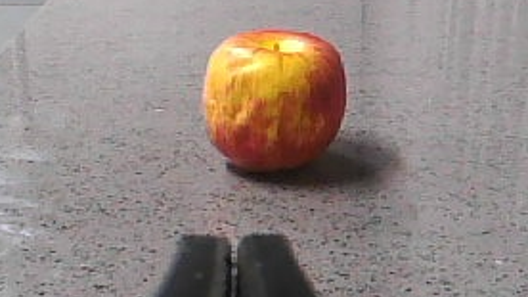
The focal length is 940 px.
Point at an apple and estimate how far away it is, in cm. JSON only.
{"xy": [276, 100], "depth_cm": 43.7}
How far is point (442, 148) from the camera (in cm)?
49.4
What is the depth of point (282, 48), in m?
0.462
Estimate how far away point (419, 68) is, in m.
0.619
